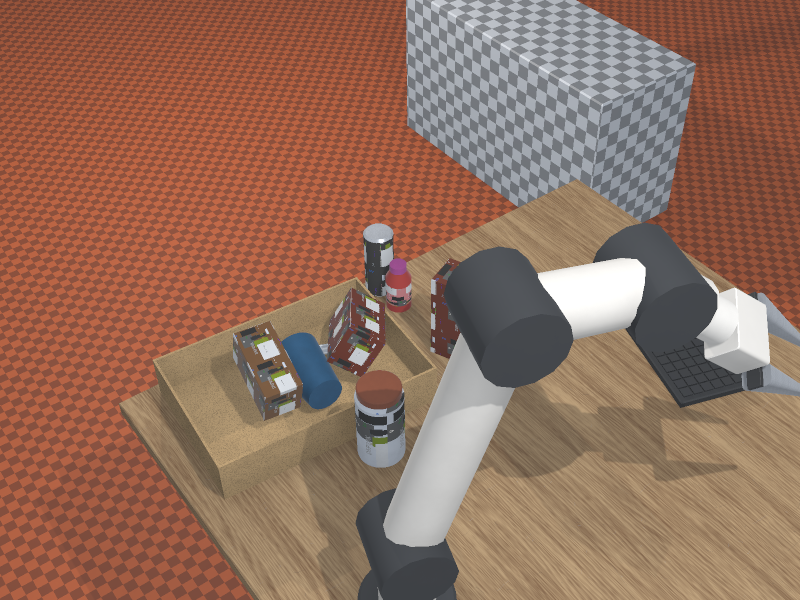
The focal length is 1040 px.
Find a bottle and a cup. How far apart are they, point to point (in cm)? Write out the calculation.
Bottle: at (398, 286), depth ≈ 182.2 cm
Cup: at (313, 370), depth ≈ 165.3 cm
Difference across the image ≈ 19.1 cm
Depth difference = 182.2 − 165.3 = 16.9 cm
Distance = √(difference across the image² + depth difference²) = √(19.1² + 16.9²) = 25.5 cm
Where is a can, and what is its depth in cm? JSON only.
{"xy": [377, 257], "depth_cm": 182.8}
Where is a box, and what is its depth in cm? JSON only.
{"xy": [356, 332], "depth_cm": 165.5}
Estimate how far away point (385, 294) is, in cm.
189.1
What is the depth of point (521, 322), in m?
1.027
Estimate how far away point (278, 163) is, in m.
3.335
